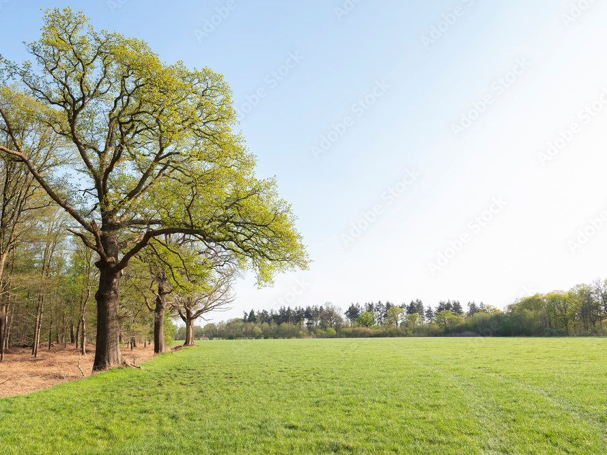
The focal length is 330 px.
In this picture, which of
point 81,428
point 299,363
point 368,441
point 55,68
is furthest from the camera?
point 299,363

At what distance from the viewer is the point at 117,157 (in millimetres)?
15157

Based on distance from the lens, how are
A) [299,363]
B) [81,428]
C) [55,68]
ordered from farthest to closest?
[299,363]
[55,68]
[81,428]

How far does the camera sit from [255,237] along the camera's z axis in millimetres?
15059

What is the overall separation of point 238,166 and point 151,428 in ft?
35.4

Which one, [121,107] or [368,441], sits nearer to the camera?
[368,441]

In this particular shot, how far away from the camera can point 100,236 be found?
50.0 feet

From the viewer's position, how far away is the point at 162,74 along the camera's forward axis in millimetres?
13748

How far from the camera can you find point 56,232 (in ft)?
93.3

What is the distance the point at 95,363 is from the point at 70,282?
1959 cm

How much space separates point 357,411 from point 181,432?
4.34 m

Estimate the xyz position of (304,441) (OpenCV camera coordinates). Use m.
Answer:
(0.02, 4.27, 6.50)

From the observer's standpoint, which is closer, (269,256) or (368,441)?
(368,441)

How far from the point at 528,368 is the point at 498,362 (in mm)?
2794

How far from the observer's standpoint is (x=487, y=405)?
28.5 feet

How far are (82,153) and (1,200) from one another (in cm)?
1197

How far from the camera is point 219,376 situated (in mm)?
15250

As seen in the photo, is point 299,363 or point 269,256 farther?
point 299,363

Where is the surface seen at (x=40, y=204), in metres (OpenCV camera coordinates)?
(-19.26, -1.65, 23.84)

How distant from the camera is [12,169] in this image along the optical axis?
62.6 feet

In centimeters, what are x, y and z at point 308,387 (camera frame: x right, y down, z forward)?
(17, 603, 1224)

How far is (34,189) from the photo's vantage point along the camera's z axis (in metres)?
20.9

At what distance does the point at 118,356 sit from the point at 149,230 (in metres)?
6.56
